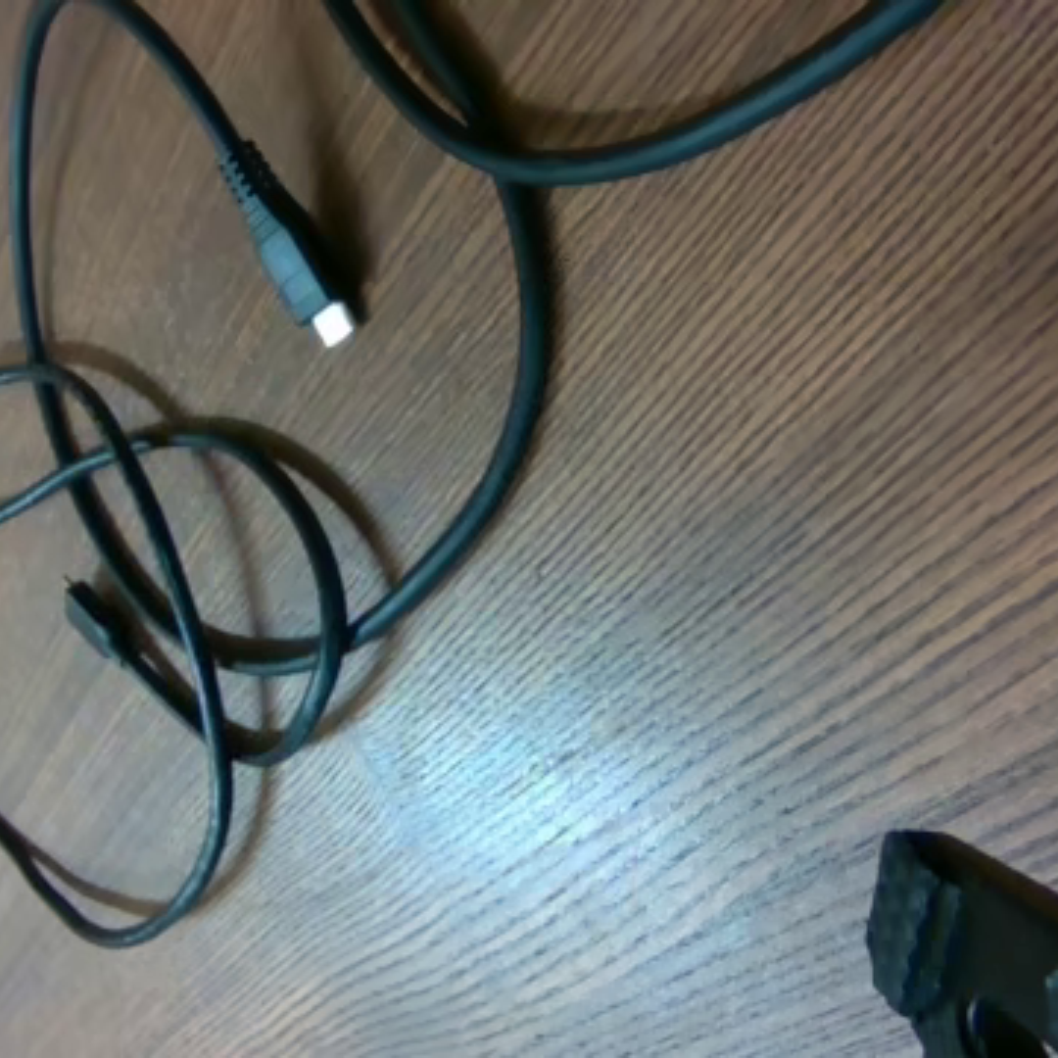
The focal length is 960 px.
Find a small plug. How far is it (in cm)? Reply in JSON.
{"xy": [304, 268], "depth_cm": 20.0}
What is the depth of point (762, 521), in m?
0.154
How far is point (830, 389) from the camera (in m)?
0.145
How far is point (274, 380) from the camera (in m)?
0.226
